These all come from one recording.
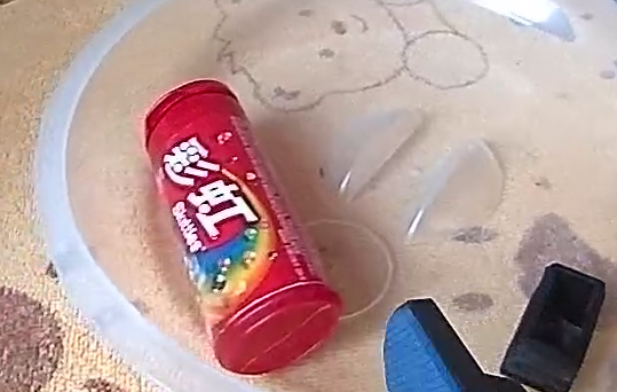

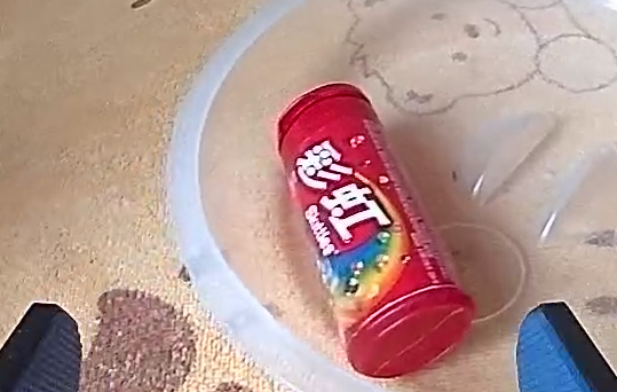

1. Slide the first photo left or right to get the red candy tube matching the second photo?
right
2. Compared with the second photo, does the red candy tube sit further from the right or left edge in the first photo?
right
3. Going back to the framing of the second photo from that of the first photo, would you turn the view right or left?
left
